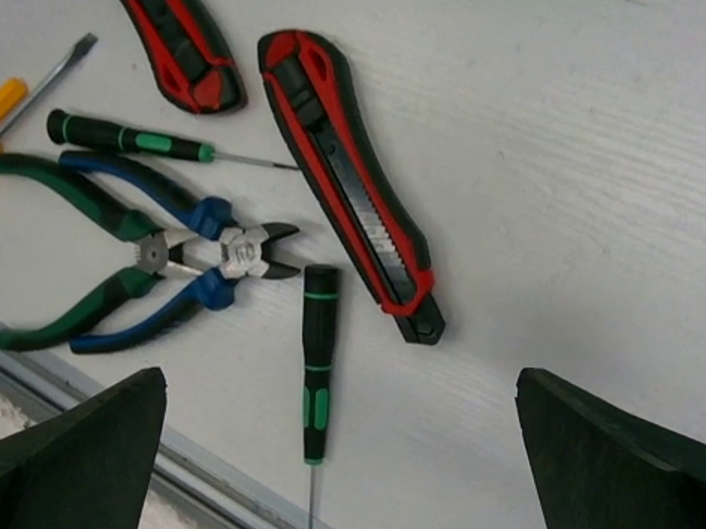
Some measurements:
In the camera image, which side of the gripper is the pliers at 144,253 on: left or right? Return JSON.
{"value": "left"}
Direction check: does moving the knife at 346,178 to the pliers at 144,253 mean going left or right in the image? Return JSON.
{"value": "left"}
